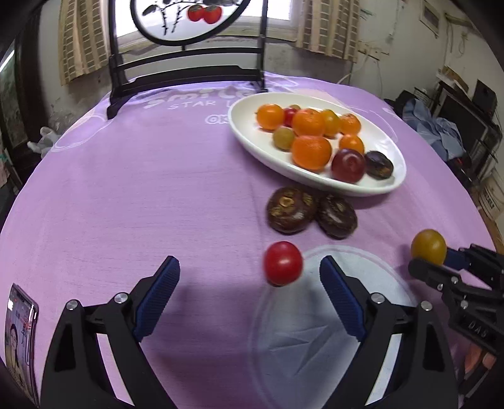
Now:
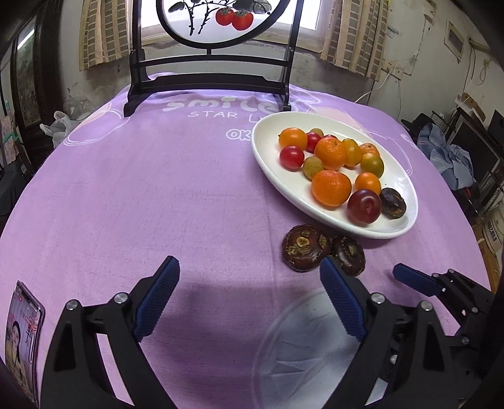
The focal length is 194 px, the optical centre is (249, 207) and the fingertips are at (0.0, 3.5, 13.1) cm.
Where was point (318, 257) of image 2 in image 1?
[305, 216]
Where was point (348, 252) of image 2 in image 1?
[337, 208]
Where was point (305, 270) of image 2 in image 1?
[293, 230]
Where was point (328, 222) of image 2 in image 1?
[311, 181]
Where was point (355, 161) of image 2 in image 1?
[334, 130]
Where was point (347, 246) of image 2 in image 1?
[335, 203]
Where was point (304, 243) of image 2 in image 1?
[288, 203]
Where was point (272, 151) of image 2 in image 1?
[251, 128]
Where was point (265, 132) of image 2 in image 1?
[242, 112]
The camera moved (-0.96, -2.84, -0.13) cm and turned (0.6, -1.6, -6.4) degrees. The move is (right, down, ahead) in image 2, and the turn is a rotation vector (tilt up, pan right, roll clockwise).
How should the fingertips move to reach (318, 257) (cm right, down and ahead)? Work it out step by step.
In image 1: (305, 216)
Lens distortion: too large to triangulate
Estimated depth ~ 14.7 cm
Right of the camera ~ 5.7 cm
Down from the camera ~ 4.1 cm
Offset = (right, down, depth) - fingertips = (5.7, 4.1, 14.7) - (0.0, 3.5, 13.1) = (5.7, 0.6, 1.6) cm
Between the fingers? no
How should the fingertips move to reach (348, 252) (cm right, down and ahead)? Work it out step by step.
In image 1: (337, 208)
Lens distortion: too large to triangulate
Estimated depth ~ 15.2 cm
Right of the camera ~ 8.8 cm
Down from the camera ~ 4.0 cm
Offset = (right, down, depth) - fingertips = (8.8, 4.0, 15.2) - (0.0, 3.5, 13.1) = (8.8, 0.5, 2.1) cm
Between the fingers? no
